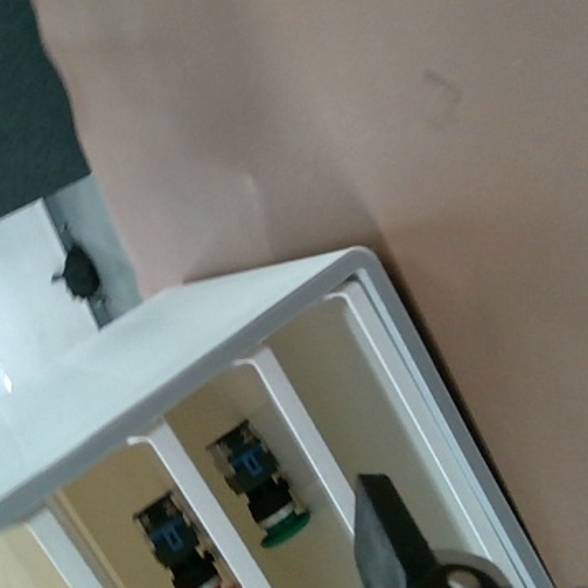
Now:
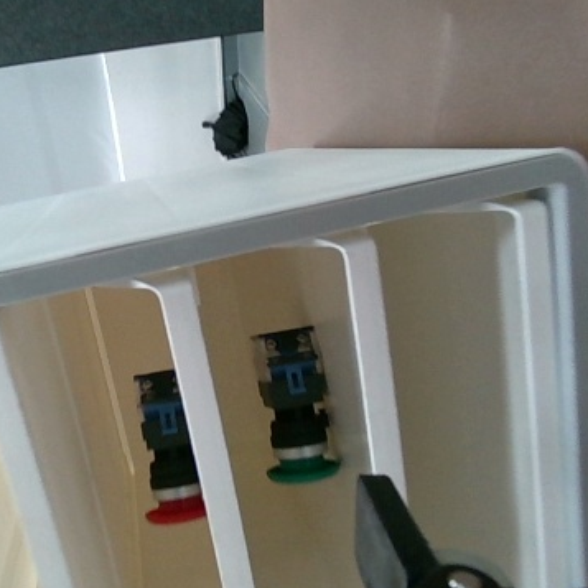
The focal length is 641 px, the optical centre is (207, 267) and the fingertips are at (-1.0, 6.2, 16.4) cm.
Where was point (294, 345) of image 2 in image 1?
[240, 439]
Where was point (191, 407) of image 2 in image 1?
[200, 509]
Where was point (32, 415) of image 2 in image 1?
[95, 569]
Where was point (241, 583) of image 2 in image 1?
out of view
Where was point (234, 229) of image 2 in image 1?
[183, 376]
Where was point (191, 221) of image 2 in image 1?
[153, 382]
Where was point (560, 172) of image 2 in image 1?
[359, 261]
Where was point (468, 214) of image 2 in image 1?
[318, 307]
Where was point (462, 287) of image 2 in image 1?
[335, 351]
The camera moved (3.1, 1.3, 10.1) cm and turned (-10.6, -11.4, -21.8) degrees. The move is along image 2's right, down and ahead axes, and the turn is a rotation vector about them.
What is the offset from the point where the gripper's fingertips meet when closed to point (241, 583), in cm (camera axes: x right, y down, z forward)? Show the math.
In image 1: out of view, so can't triangulate
Estimated depth ≈ 24.1 cm
Right of the camera = (x − centre x) × depth / focal length = (241 − 207) × 24.1 / 641 = 1.3 cm
Down from the camera = (y − centre y) × depth / focal length = (583 − 267) × 24.1 / 641 = 11.9 cm
From the fingertips = (right, down, depth) − fingertips = (1.3, 11.9, 24.1) − (-1.0, 6.2, 16.4) = (2.3, 5.7, 7.7) cm
Between the fingers? no
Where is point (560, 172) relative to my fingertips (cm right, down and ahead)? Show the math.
In image 1: (359, 261)
Lens distortion: small
Corrected for the turn = (359, 261) rotated by (10.6, 11.4, 21.8) degrees = (516, 226)
Parallax in y = 226 − 172 = 54 px
Pixels from centre = 226 − 267 = -41 px
Depth = (focal length × move down − pixels from centre × move ahead) / parallax = (641 × 1.3 − (-41) × 10.1) / 54 = (833.3 − (-414.1)) / 54 = 1247.4 / 54 = 23.1 cm
Right of the camera ≈ 12.9 cm
Down from the camera ≈ -3.5 cm
From the fingertips = (right, down, depth) − fingertips = (12.9, -3.5, 23.1) − (-1.0, 6.2, 16.4) = (13.9, -9.7, 6.7) cm
Between the fingers? no
